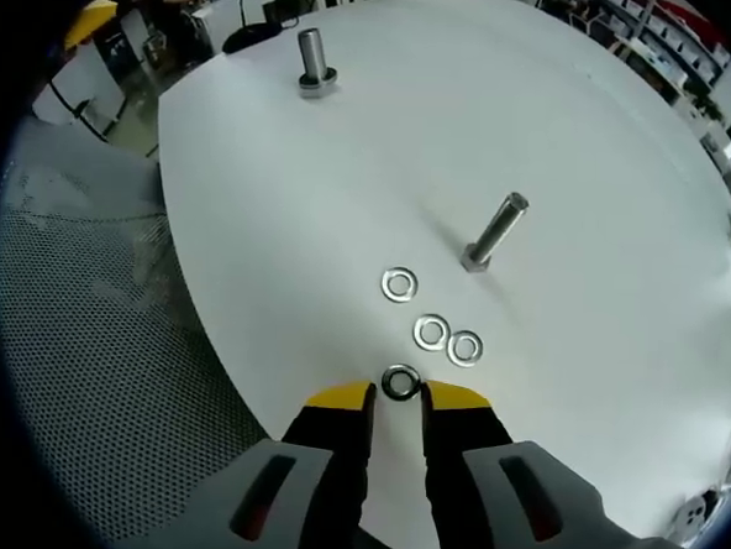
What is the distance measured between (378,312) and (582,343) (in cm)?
13.3

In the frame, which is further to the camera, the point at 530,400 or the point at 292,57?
the point at 292,57

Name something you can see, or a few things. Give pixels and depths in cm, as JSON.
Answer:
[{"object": "stud", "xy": [495, 233], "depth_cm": 10.6}, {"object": "table", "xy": [566, 134], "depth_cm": 17.3}, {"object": "washer", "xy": [399, 382], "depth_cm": 12.7}]

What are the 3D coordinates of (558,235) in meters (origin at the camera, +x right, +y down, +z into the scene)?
(0.132, -0.026, 0.142)

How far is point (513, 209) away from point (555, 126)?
0.646 ft

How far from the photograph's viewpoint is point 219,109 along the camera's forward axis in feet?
0.727

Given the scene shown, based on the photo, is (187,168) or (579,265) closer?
(579,265)

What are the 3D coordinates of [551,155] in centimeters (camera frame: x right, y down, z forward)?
(15.7, -10.2, 16.4)

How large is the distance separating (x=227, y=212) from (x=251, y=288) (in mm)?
66

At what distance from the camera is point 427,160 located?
168 mm

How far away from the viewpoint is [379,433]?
0.119 m

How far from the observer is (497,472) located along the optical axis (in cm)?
4.7

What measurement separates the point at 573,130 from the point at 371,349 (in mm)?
285

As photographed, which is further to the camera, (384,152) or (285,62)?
(285,62)

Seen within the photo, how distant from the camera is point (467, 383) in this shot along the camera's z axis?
0.123 metres

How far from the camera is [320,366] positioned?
5.22 inches

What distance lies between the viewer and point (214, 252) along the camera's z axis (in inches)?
6.30

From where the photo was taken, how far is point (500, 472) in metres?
0.047
